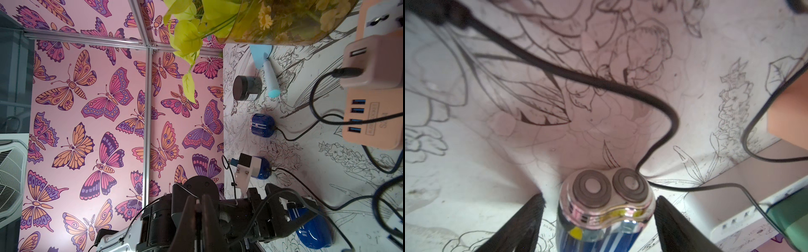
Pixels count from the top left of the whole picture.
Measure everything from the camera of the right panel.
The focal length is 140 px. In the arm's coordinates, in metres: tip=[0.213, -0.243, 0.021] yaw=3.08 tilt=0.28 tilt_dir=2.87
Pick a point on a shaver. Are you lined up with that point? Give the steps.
Shaver: pixel (607, 189)
Spot straight below the gripper: (600, 203)
Error right in the picture: about 0.002 m
Error up in the picture: about 0.024 m
Picture right, in the arm's axes = (cos(yaw), sin(yaw)) = (cos(3.08), sin(3.08)) = (-0.998, 0.062)
Picture up, in the arm's axes = (-sin(yaw), cos(yaw)) = (-0.062, -0.998)
Move = error right * picture right + error up * picture up = 0.002 * (-0.998, 0.062) + 0.024 * (-0.062, -0.998) = (-0.003, -0.024) m
Target = tip + move = (0.213, -0.243) + (-0.003, -0.024) = (0.210, -0.267) m
Distance to move = sqrt((-0.003)^2 + (-0.024)^2) = 0.024 m
Lined up (within 0.02 m)? 0.024 >= 0.02, so no
